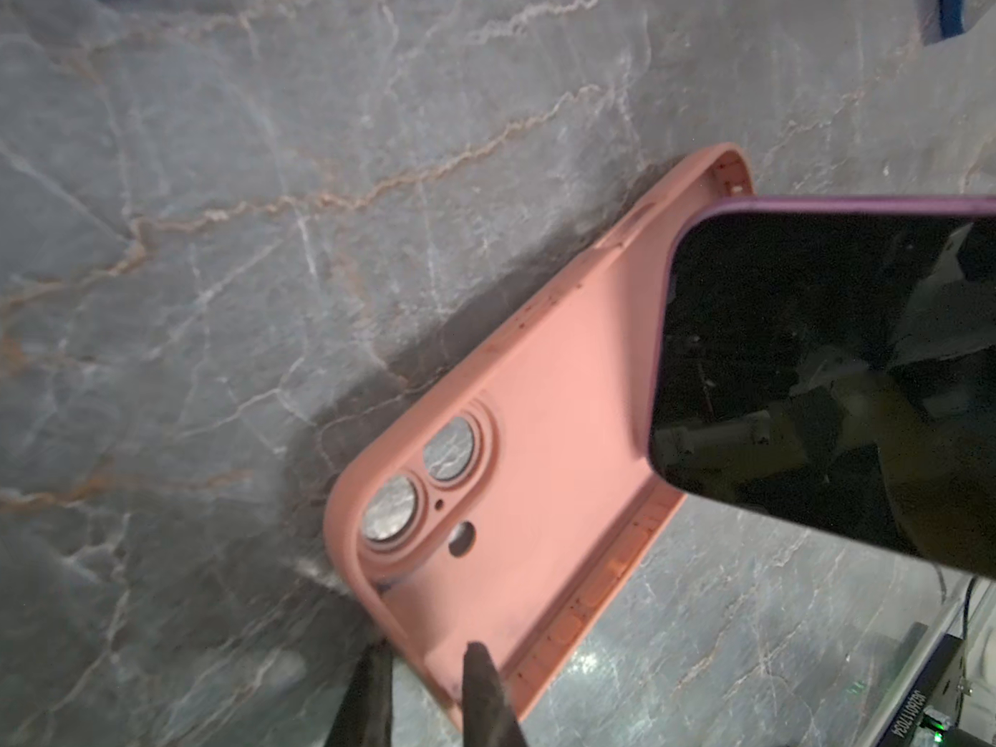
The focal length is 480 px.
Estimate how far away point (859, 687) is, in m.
0.276
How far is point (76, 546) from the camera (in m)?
0.071
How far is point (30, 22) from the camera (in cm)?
6.2
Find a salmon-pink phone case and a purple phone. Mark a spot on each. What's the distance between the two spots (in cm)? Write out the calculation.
Salmon-pink phone case: pixel (564, 503), depth ~ 12.2 cm
Purple phone: pixel (879, 398), depth ~ 9.3 cm
Difference across the image ~ 5.9 cm
Depth difference = 12.2 - 9.3 = 2.9 cm
Distance = sqrt(difference across the image**2 + depth difference**2) = sqrt(5.9**2 + 2.9**2) = 6.6 cm
